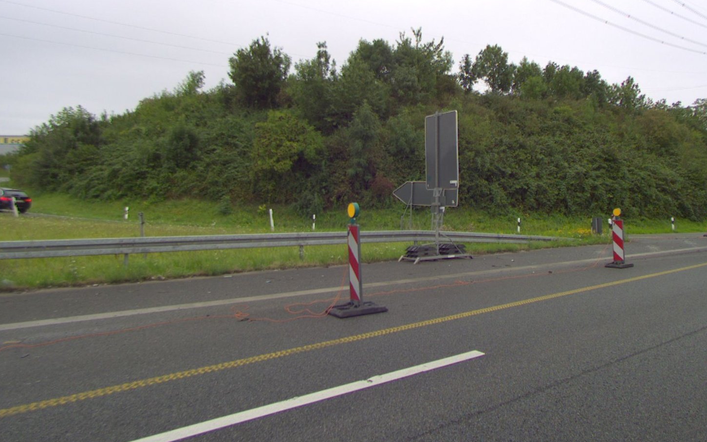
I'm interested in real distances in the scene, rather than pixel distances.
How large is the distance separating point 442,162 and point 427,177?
715 millimetres

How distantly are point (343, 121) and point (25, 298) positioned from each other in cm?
3238

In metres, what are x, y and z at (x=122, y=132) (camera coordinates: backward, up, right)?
(-43.60, 7.57, -20.35)

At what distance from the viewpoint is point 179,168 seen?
35.9 meters

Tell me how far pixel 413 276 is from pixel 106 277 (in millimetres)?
5793

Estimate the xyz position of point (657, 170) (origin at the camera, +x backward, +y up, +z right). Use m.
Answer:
(-41.26, 4.24, 26.82)

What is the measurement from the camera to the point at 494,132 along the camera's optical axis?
38.4 m

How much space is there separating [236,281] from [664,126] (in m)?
58.0

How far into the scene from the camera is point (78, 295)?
7810mm

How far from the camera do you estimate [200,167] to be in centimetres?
3471

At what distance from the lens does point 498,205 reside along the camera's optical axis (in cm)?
3279

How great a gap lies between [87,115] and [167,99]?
6.95 metres

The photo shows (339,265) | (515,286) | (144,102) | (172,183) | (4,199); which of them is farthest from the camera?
(144,102)

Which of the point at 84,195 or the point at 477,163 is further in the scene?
the point at 84,195

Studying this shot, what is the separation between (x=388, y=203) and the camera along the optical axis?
1278 inches

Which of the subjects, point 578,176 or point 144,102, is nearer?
point 578,176

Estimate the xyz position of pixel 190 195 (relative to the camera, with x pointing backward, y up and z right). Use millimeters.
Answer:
(-34612, 1766, -11449)

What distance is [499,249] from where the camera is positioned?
15.7 metres

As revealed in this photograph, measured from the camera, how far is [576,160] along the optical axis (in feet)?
126

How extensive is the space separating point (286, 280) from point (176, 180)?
28.8 metres

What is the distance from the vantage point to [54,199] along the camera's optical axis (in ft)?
127

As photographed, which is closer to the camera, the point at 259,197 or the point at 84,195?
the point at 259,197

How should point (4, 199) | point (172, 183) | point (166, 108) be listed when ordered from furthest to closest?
point (166, 108) → point (172, 183) → point (4, 199)
